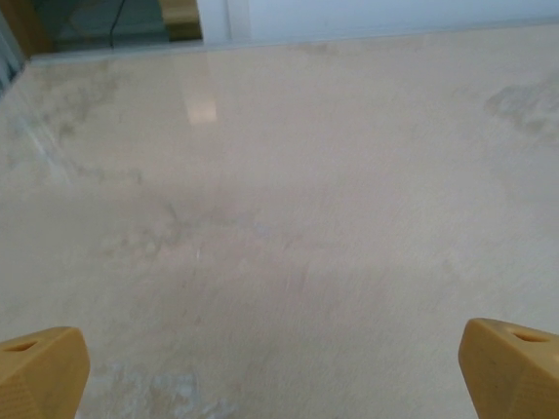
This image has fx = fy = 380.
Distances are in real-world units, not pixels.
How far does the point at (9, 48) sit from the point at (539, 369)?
I'd say 556 millimetres.
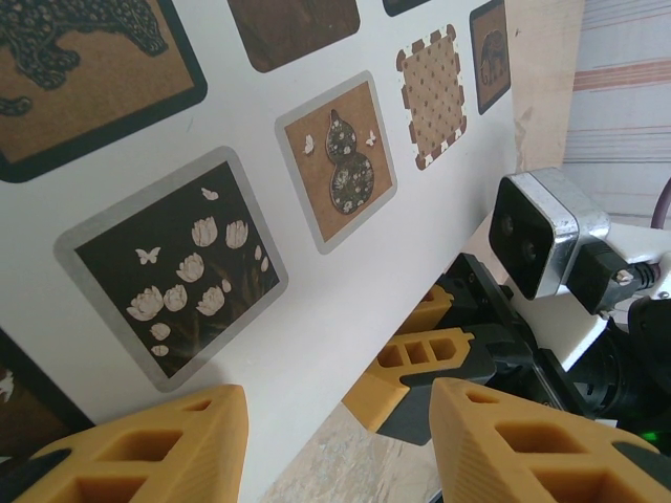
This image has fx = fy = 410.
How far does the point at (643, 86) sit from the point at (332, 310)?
I'd say 658 millimetres.
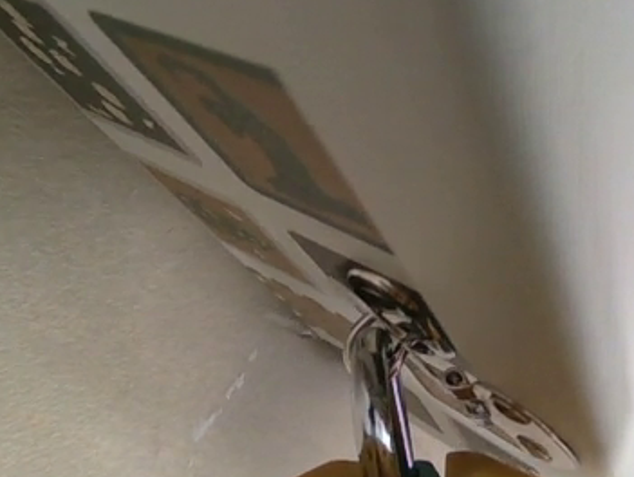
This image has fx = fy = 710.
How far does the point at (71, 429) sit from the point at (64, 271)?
I'd say 36 millimetres.
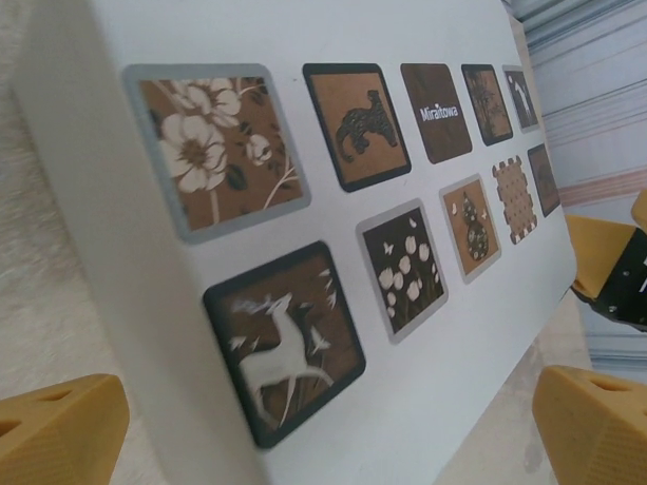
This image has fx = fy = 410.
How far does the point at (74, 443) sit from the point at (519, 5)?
I'd say 711 millimetres.
